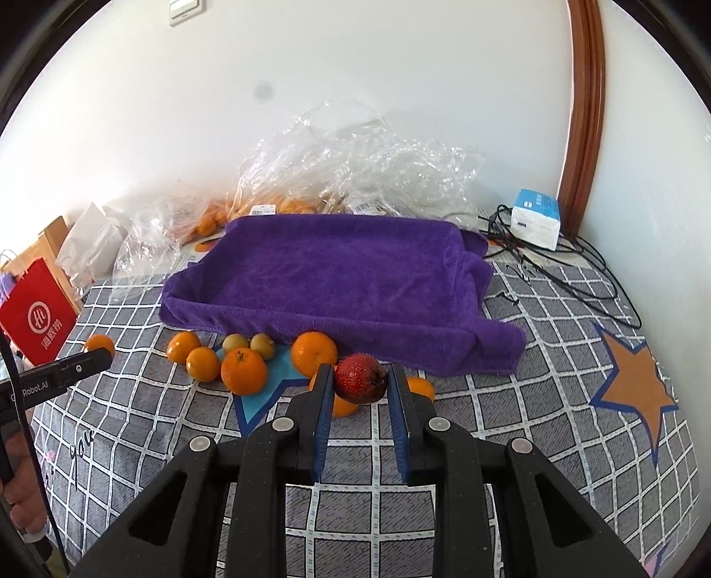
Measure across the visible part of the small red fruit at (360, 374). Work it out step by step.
Physical size: about 2.2 cm
Edges: (360, 353), (360, 405)
Size in pixels = 405 - 353 = 52 px
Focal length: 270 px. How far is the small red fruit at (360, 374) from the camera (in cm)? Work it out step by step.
Depth = focal length * physical size / size in pixels = 270 * 2.2 / 52 = 11.4 cm
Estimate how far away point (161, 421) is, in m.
0.189
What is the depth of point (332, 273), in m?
0.332
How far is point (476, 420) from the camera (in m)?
0.193
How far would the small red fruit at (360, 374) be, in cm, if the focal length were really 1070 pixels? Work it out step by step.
Depth = focal length * physical size / size in pixels = 1070 * 2.2 / 52 = 45.3 cm
